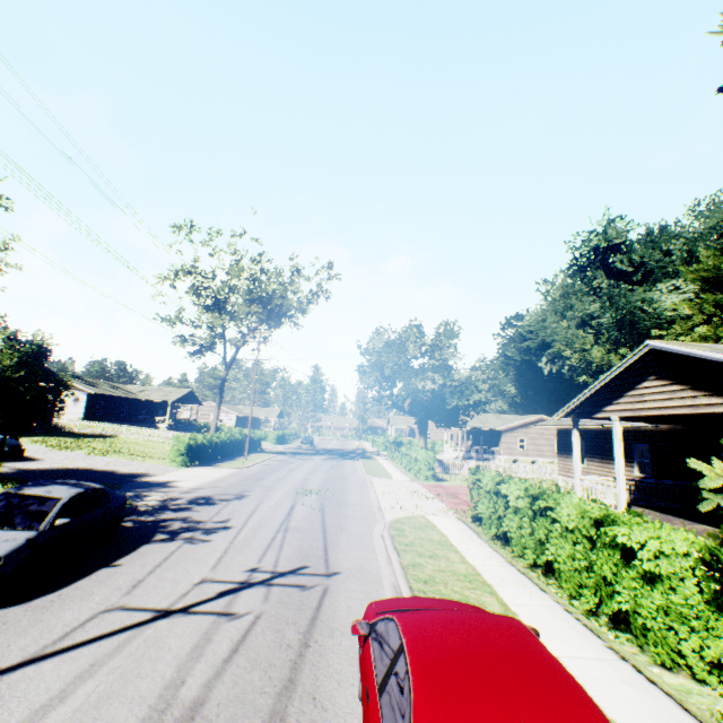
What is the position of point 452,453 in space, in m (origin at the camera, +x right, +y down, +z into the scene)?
(12.64, 12.80, 50.25)

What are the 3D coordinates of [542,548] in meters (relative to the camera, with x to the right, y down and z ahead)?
(5.11, 5.26, 10.18)

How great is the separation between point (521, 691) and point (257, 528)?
10.8 metres

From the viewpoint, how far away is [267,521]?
506 inches

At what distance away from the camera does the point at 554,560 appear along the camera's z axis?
933 centimetres

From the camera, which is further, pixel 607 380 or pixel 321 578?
pixel 607 380

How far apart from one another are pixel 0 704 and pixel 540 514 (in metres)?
11.1

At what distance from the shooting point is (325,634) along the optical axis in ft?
20.1

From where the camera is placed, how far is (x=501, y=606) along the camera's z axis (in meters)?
7.33

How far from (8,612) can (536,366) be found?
69451mm

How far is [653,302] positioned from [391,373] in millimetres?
33649

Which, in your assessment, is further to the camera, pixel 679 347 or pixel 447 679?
pixel 679 347

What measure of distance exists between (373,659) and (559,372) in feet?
197

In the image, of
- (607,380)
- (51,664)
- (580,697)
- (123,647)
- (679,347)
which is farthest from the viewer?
(607,380)

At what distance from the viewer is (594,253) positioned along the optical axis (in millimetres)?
58969

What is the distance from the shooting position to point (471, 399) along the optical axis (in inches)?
1210

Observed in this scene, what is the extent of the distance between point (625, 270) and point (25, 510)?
6803 cm

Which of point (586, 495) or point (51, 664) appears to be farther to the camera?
point (586, 495)

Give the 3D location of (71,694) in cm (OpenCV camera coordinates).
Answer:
(-360, 413, 449)

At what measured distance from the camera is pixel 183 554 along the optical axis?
9297mm

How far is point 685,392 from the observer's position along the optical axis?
10.6 meters

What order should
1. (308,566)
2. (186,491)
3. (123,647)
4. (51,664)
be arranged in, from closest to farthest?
(51,664) < (123,647) < (308,566) < (186,491)

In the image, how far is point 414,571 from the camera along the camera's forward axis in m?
8.88
